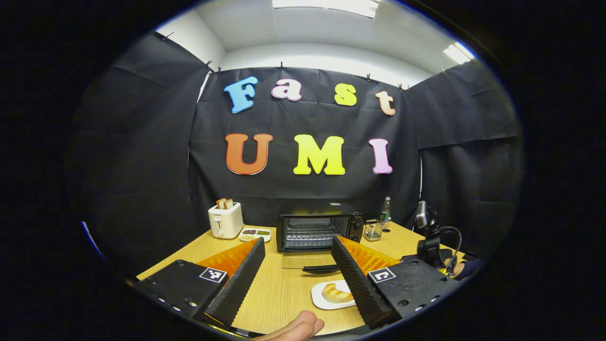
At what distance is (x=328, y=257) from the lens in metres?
0.49

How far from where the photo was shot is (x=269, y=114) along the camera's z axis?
954mm

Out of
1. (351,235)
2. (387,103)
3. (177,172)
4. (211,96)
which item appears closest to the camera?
(351,235)

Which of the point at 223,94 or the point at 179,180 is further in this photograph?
the point at 223,94

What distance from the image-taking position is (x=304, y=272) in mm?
400

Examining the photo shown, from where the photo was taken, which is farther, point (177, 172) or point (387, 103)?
point (387, 103)

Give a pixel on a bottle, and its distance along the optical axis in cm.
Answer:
(386, 210), 72.1 cm

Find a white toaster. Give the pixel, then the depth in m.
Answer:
(226, 219), 0.575 m

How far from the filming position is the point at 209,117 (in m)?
0.82

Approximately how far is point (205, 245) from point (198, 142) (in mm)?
705

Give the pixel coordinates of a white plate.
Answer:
[320, 299]

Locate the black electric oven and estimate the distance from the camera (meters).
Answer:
[320,232], 0.642 meters

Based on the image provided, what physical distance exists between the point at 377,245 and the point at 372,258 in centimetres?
60.4

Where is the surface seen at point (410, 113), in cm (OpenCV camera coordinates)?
(95.2, -59.2, 95.5)

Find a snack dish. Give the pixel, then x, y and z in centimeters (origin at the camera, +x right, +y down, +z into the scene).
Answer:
(256, 233), at (-22.1, 33.6, 67.5)

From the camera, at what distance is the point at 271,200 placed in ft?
2.99

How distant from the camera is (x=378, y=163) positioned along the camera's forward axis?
941mm

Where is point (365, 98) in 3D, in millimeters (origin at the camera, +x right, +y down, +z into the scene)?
(505, -672, 974)

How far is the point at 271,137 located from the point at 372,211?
0.89 m

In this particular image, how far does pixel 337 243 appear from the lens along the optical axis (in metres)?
0.13

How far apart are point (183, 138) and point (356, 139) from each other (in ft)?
3.73

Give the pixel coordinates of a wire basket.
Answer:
[373,230]

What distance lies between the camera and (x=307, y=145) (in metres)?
0.97
